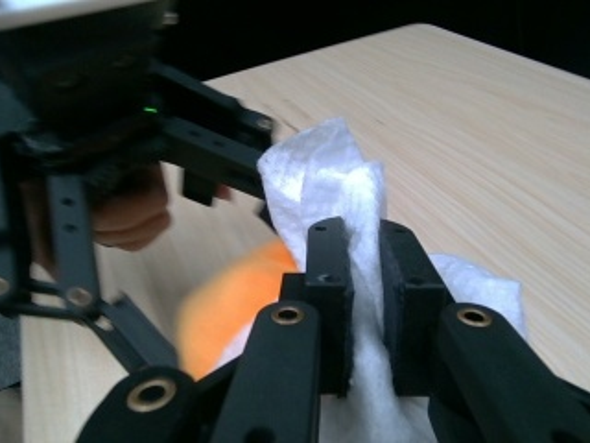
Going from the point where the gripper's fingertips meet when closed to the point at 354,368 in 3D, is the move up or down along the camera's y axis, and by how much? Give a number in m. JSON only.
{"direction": "down", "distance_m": 0.024}

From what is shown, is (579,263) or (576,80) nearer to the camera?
(579,263)

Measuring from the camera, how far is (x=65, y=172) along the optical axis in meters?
0.148

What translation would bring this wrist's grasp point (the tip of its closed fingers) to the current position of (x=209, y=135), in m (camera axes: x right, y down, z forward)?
(-0.050, -0.042, 0.055)

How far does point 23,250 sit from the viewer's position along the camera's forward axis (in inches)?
5.41

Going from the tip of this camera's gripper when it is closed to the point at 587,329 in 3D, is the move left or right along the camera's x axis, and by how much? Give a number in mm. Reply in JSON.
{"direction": "right", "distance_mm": 155}

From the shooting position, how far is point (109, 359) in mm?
244

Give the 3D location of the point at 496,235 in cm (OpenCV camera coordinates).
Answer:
(14.7, 1.0, 28.4)

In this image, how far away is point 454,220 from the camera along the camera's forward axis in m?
0.300

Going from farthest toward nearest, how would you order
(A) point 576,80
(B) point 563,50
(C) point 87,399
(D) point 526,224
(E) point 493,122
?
(B) point 563,50
(A) point 576,80
(E) point 493,122
(D) point 526,224
(C) point 87,399

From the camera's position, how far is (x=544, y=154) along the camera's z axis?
35.2 cm

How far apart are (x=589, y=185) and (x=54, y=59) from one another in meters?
0.367

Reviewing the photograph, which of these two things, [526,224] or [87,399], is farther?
[526,224]

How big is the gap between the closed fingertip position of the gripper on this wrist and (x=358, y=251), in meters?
0.014

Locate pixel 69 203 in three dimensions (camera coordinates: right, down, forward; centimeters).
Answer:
(-7.9, -0.6, 14.5)

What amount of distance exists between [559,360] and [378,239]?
181 mm

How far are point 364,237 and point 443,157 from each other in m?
0.294

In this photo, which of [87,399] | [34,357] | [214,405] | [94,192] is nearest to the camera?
[214,405]

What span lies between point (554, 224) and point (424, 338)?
0.271 meters

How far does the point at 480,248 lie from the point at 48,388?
0.284 m

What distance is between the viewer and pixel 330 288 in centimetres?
7.2

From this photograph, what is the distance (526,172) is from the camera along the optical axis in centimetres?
33.4

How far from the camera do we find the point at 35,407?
0.226 metres

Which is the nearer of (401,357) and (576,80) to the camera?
(401,357)

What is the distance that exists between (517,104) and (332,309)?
17.51 inches

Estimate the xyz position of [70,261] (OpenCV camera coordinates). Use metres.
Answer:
(-0.072, 0.013, 0.133)

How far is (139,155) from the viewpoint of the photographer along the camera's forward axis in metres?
0.165
